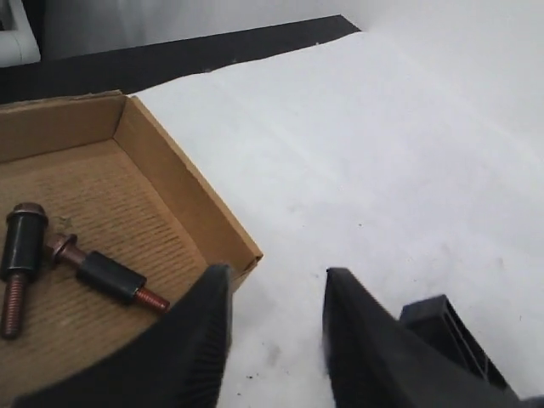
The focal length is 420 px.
Between the cardboard box located at [187, 195] and the spot at [200, 394], the one that comes first in depth is the spot at [200, 394].
In this image, the depth of the spot at [94, 242] is roughly 25.7 centimetres.
From the lens, the spot at [48, 120] is about 26.9 centimetres away.
The range from the camera to the spot at [216, 65] is 45.3 centimetres.
